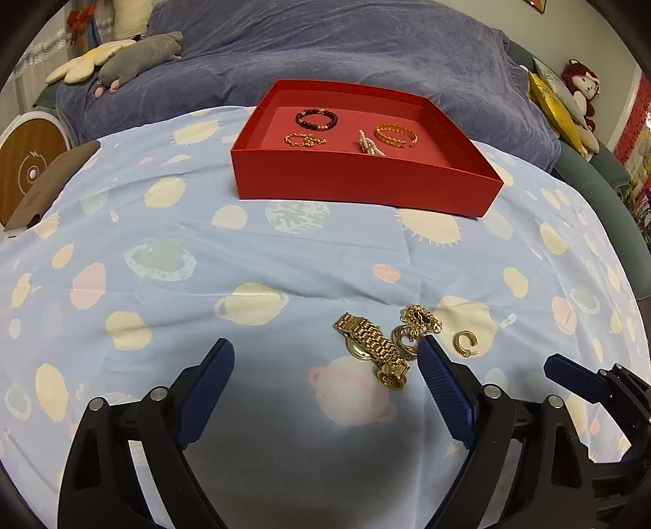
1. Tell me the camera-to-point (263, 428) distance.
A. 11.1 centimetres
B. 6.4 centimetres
A
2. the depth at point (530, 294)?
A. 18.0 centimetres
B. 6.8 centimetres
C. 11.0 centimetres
A
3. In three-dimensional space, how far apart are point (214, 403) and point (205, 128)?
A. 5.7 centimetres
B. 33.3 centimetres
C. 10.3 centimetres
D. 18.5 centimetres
B
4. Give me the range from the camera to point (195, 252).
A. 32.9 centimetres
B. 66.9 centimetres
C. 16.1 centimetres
C
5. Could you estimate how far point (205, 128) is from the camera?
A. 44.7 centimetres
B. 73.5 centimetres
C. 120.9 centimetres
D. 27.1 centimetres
D
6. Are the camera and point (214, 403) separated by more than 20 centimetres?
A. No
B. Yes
A
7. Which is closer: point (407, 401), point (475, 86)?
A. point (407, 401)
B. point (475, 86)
A
